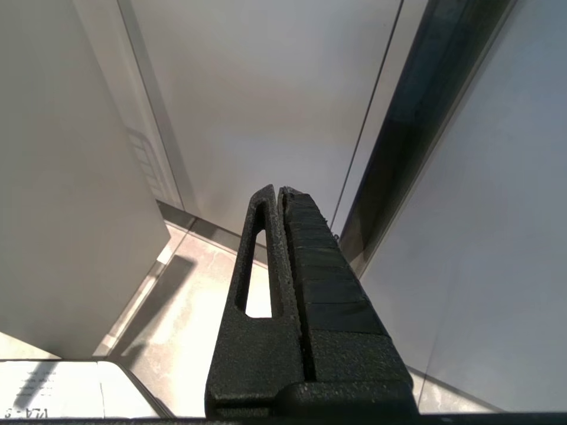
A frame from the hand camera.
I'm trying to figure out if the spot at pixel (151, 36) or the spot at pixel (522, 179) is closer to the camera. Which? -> The spot at pixel (522, 179).
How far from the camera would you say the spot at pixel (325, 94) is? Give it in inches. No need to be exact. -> 16 inches.
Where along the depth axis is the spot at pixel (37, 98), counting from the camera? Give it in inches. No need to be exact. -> 15 inches.
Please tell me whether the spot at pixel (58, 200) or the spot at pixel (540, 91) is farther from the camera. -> The spot at pixel (58, 200).
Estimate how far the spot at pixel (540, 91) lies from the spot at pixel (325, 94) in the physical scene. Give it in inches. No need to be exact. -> 8 inches.
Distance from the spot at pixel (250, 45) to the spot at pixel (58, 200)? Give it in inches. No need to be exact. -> 12 inches.
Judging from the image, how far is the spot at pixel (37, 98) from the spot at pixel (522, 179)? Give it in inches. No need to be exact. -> 18 inches.
